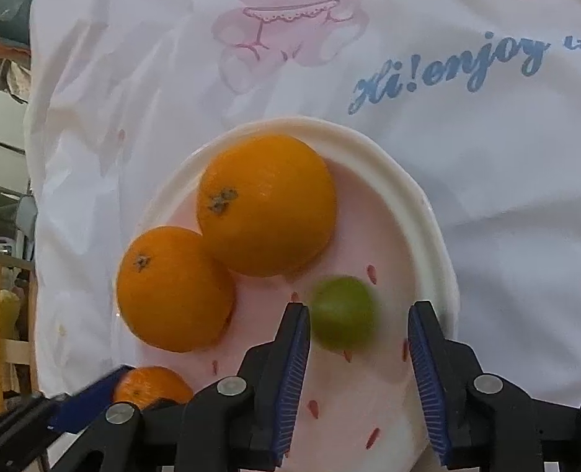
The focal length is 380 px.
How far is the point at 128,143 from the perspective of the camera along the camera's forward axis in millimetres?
273

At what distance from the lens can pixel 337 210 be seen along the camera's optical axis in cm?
16.6

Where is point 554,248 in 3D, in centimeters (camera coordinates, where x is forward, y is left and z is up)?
(11.0, -9.1, -0.5)

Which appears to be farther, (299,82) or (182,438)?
(299,82)

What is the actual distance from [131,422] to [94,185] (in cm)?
27.5

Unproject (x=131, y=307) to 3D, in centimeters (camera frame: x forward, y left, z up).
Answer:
(17.6, 8.0, -3.5)

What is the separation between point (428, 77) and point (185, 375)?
0.658 feet

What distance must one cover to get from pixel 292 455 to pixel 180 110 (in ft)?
0.71

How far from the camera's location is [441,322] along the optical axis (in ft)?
0.38

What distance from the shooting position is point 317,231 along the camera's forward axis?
153 millimetres

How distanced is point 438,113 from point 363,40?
2.63 inches

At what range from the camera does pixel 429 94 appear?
14.9 centimetres

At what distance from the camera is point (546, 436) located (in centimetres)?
5.6

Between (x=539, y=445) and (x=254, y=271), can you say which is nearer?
(x=539, y=445)

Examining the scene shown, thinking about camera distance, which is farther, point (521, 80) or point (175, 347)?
point (175, 347)

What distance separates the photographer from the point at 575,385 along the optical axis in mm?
97

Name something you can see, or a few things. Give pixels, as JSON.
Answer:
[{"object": "green fruit", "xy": [343, 312]}]

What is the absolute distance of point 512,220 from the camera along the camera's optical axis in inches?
4.75
